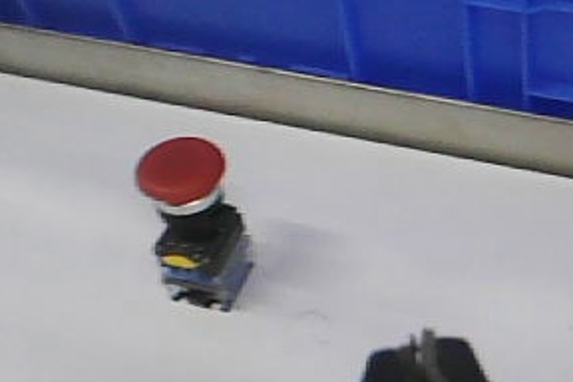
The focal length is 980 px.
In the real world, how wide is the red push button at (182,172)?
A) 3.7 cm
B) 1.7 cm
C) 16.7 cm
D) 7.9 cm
A)
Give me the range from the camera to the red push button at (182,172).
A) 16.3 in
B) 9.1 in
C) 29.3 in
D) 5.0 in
A)
